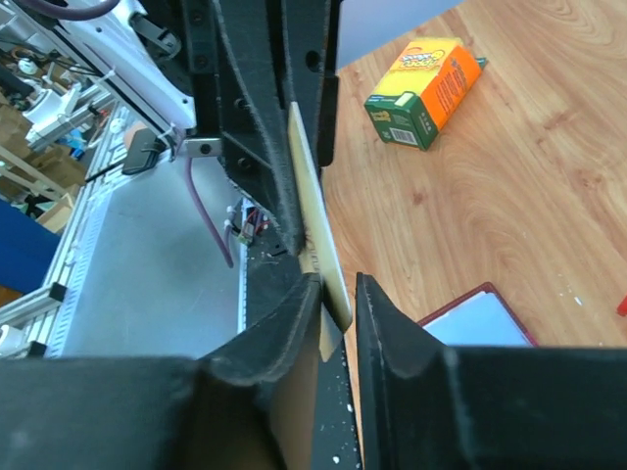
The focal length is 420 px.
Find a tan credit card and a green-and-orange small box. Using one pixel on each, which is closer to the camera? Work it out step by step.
Tan credit card: pixel (319, 257), depth ≈ 14.6 cm
Green-and-orange small box: pixel (415, 98), depth ≈ 47.5 cm
Depths: 14.6 < 47.5
Closer: tan credit card
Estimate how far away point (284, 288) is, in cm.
49.5
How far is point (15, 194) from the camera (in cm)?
291.2
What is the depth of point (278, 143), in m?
0.17
